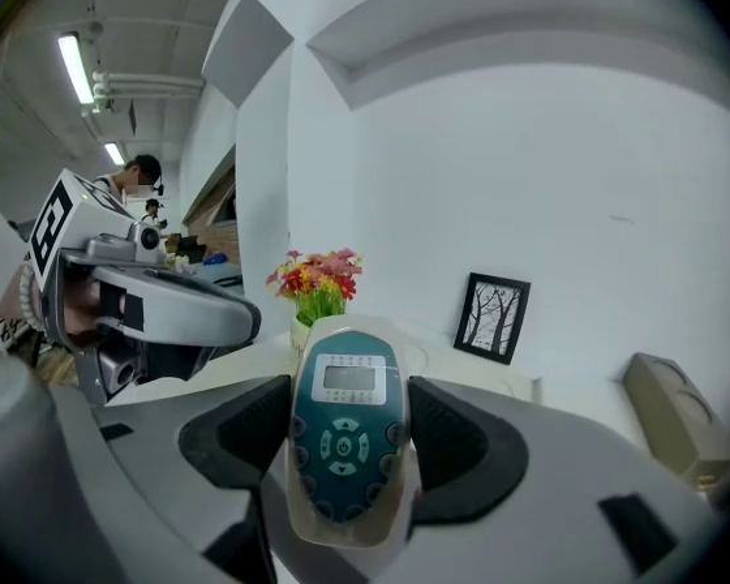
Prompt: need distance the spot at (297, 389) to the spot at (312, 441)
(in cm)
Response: Just about 2.5 centimeters.

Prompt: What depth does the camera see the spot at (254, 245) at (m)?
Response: It's roughly 0.536 meters from the lens.

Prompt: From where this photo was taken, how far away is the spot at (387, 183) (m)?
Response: It's 0.431 meters away.

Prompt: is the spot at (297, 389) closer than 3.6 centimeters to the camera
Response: no

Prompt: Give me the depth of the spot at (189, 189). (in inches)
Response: Its depth is about 68.9 inches.

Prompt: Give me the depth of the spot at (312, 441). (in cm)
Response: 7.2 centimeters or so.

